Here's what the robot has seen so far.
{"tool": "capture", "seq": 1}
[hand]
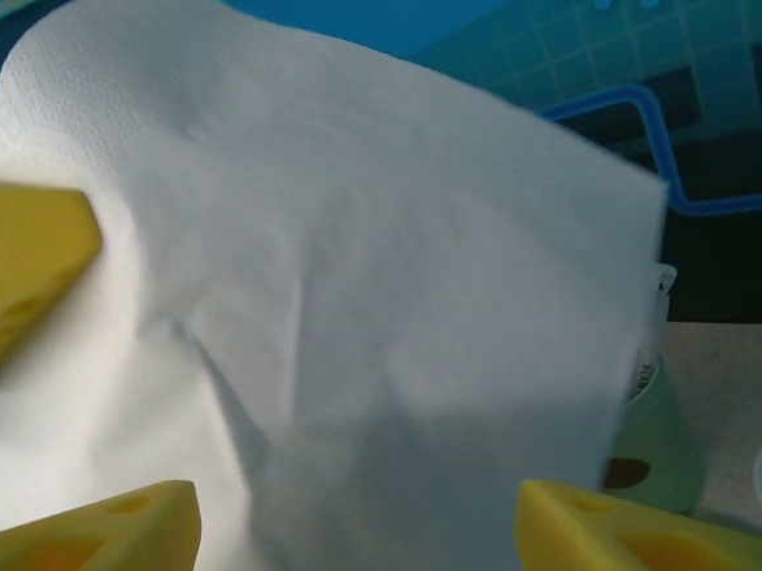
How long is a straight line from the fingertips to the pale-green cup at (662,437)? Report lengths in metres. about 0.389 m
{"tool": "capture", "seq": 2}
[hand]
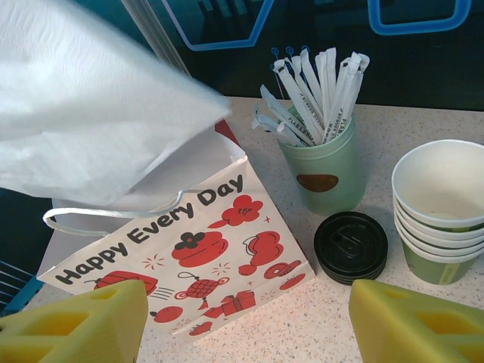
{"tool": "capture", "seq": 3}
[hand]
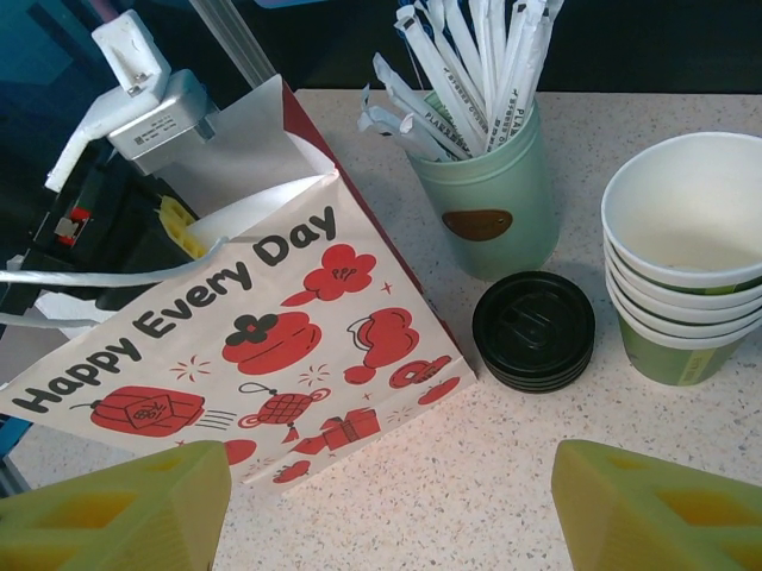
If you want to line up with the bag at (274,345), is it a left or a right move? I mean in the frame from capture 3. left
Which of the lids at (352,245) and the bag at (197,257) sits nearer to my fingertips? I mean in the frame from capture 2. the bag
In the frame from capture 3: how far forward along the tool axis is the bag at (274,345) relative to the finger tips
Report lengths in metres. about 0.162 m
